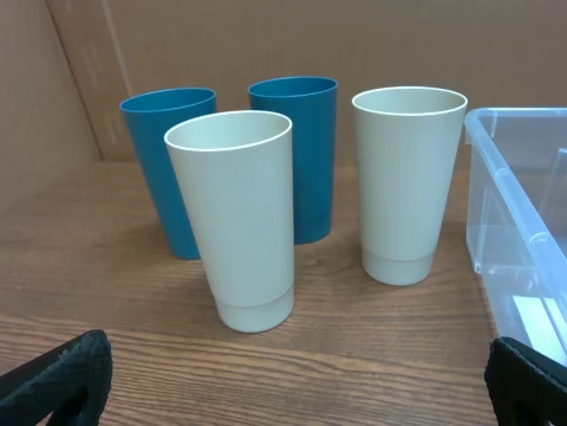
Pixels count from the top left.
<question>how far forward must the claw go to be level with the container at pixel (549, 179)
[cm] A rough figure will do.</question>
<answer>Still 30 centimeters.</answer>
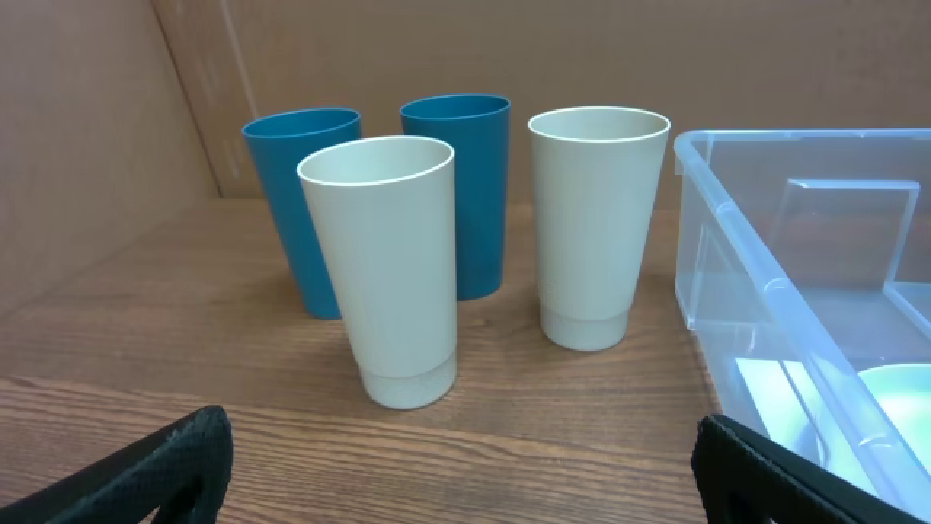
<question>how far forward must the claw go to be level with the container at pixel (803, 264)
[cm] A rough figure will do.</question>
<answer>Still 29 centimeters.</answer>
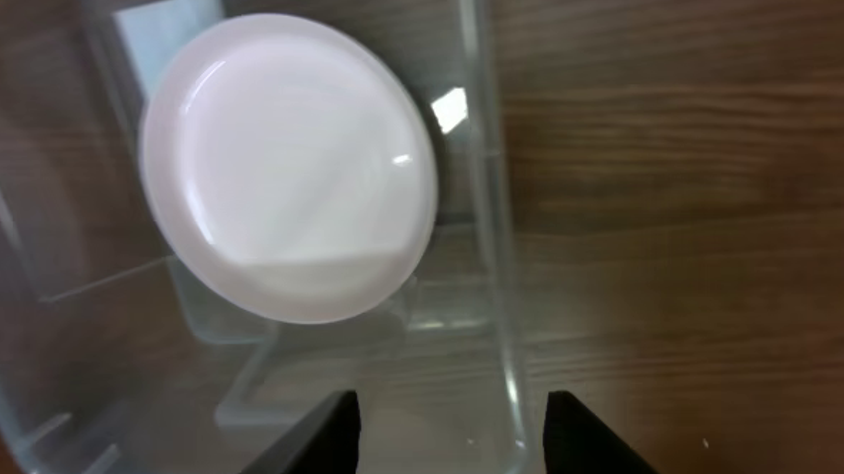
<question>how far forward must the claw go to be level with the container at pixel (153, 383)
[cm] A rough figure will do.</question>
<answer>Still 24 centimeters.</answer>
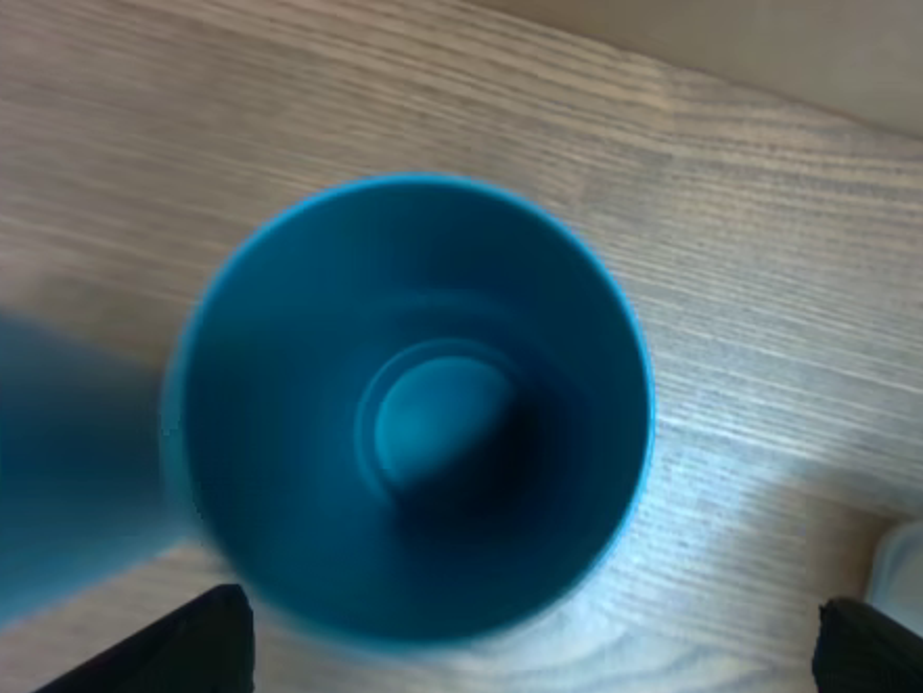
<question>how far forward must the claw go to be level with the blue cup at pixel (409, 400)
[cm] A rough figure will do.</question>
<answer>Still 16 centimeters.</answer>
